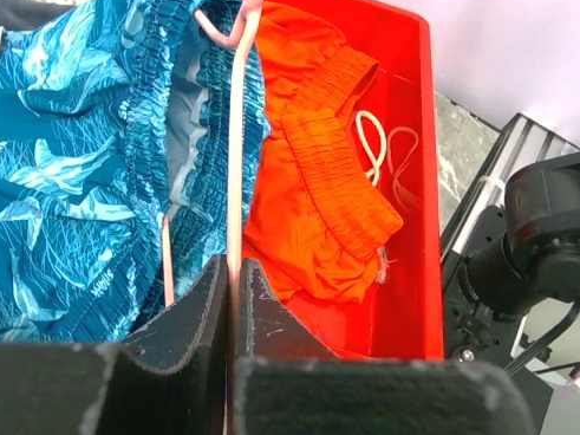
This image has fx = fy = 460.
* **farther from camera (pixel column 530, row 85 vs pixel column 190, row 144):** pixel column 530, row 85
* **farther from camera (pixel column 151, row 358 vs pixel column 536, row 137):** pixel column 536, row 137
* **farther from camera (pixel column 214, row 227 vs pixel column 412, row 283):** pixel column 412, row 283
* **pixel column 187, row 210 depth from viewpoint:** 27 cm
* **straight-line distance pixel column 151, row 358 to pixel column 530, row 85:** 64 cm
